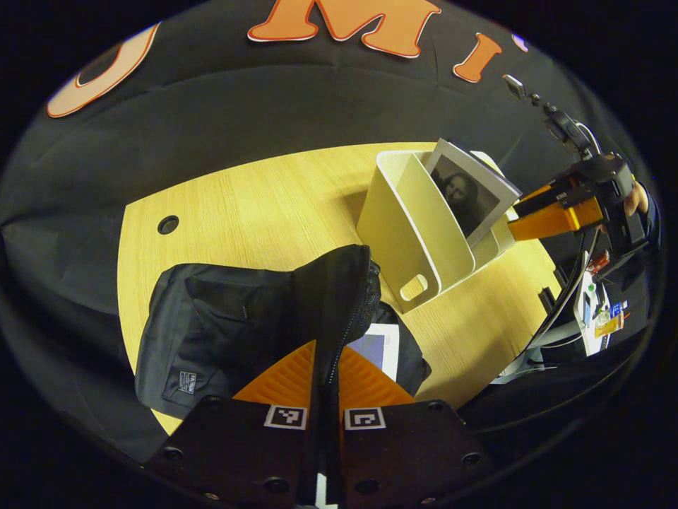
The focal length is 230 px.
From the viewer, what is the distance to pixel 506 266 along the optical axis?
521mm

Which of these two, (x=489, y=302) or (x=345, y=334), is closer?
(x=345, y=334)

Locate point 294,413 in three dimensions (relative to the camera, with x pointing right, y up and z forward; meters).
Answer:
(-0.015, -0.064, 0.060)

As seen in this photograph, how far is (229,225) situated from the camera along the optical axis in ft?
1.390

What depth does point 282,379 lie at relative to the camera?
88mm

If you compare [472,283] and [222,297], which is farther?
[472,283]

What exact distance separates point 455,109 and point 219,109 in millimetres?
650

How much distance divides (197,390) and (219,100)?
593mm

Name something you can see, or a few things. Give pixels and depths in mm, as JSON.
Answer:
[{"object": "schoolbag", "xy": [239, 326], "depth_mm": 296}]

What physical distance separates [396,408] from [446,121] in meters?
0.807

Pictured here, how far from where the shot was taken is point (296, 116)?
0.432 m

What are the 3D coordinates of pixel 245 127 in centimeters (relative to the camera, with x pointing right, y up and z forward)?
(-20.6, 33.1, 40.7)

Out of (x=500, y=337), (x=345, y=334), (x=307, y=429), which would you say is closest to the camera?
(x=307, y=429)

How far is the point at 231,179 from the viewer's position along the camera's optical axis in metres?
0.484

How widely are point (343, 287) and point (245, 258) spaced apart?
31.4 cm

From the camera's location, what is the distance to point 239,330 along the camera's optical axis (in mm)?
293

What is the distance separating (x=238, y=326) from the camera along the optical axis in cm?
29.5

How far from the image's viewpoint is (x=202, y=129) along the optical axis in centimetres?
35.2
